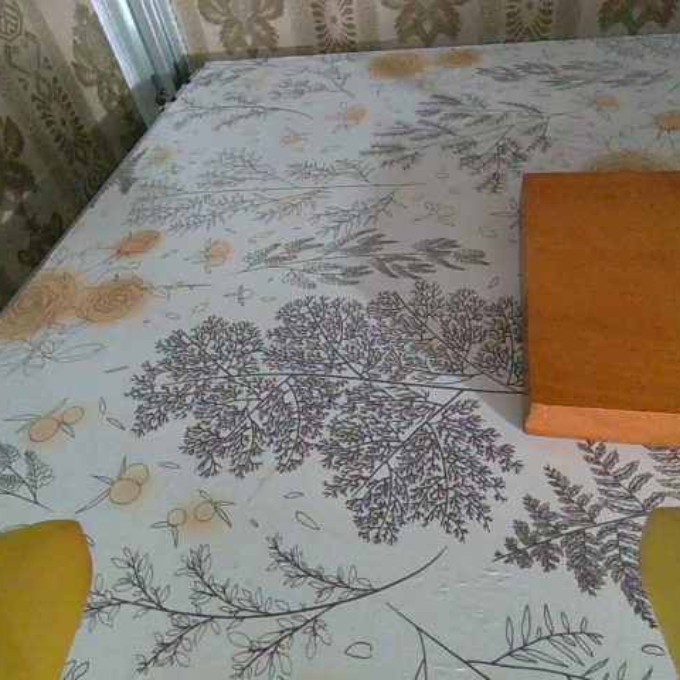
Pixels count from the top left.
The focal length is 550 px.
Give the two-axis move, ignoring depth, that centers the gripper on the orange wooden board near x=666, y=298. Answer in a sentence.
The offset is 10.2 cm right and 0.5 cm up.
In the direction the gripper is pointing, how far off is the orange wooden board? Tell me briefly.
Looks like 10.0 cm.
